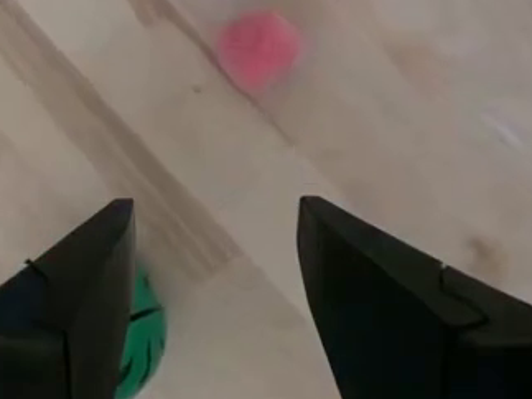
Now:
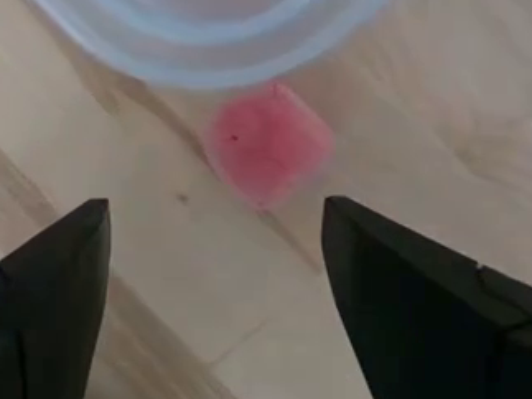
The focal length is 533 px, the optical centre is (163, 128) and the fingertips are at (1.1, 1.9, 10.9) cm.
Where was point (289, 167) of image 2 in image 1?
[273, 67]
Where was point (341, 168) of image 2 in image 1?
[309, 64]
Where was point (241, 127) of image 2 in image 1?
[242, 35]
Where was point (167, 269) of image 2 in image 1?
[184, 145]
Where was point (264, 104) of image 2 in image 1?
[258, 21]
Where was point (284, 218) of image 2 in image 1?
[269, 105]
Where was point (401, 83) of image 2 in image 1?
[353, 5]
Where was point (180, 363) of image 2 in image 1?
[194, 217]
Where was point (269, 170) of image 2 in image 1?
[260, 70]
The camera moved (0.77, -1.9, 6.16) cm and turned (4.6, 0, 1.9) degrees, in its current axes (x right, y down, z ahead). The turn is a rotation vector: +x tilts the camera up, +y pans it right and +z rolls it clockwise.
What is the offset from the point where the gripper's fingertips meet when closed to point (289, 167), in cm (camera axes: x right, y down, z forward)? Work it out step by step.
Match in image 1: (273, 67)
Lens distortion: small
With the camera's turn undone = (273, 67) rotated by (-4.6, 0, -1.9) degrees = (271, 106)
Disparity in y = 106 − 167 = -61 px
Pixels from centre = 106 − 128 = -22 px
Depth = (focal length × move down − pixels from centre × move ahead) / disparity = (533 × (-1.9) − (-22) × 6.16) / (-61) = (-1012.7 − (-135.52)) / (-61) = -877.18 / (-61) = 14.4 cm
Right of the camera = (x − centre x) × depth / focal length = (289 − 163) × 14.4 / 533 = 3.4 cm
Down from the camera = (y − centre y) × depth / focal length = (167 − 128) × 14.4 / 533 = 1.1 cm
Offset = (right, down, depth) − fingertips = (3.4, 1.1, 14.4) − (1.1, 1.9, 10.9) = (2.3, -0.8, 3.5) cm
Between the fingers? no
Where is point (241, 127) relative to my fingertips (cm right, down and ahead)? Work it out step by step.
Match in image 1: (242, 35)
Lens distortion: small
With the camera's turn undone = (242, 35) rotated by (-4.6, 0, -1.9) degrees = (239, 76)
Disparity in y = 76 − 127 = -51 px
Pixels from centre = 76 − 128 = -52 px
Depth = (focal length × move down − pixels from centre × move ahead) / disparity = (533 × (-1.9) − (-52) × 6.16) / (-51) = (-1012.7 − (-320.32)) / (-51) = -692.38 / (-51) = 13.6 cm
Right of the camera = (x − centre x) × depth / focal length = (241 − 163) × 13.6 / 533 = 2.0 cm
Down from the camera = (y − centre y) × depth / focal length = (127 − 128) × 13.6 / 533 = 0.0 cm
Offset = (right, down, depth) − fingertips = (2.0, 0.0, 13.6) − (1.1, 1.9, 10.9) = (0.9, -1.9, 2.7) cm
Between the fingers? no
